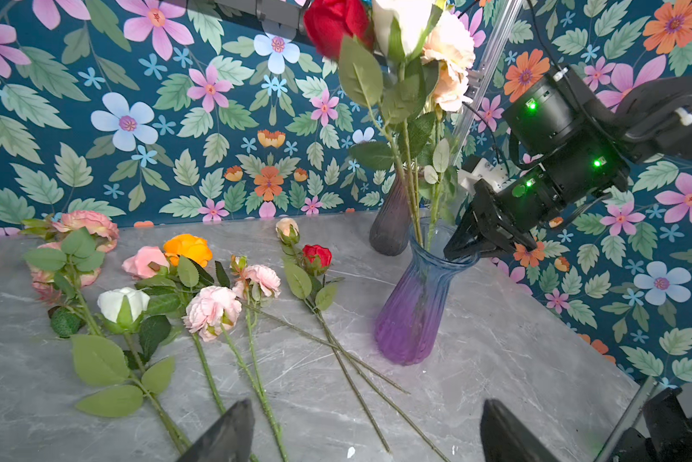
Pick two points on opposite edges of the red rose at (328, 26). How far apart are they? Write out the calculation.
True span ≈ 5.9 cm
Endpoints: (307, 34), (366, 13)
Apparent span = sqrt((366 - 307)^2 + (34 - 13)^2) = 63 px
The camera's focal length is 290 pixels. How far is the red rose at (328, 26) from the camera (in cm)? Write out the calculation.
Depth = focal length * true span / apparent span = 290 * 5.9 / 63 = 27.2 cm
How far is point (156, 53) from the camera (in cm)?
46.8
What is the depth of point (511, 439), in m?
0.081
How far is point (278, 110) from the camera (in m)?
0.619
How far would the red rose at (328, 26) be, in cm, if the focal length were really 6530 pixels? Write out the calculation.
Depth = focal length * true span / apparent span = 6530 * 5.9 / 63 = 611.5 cm
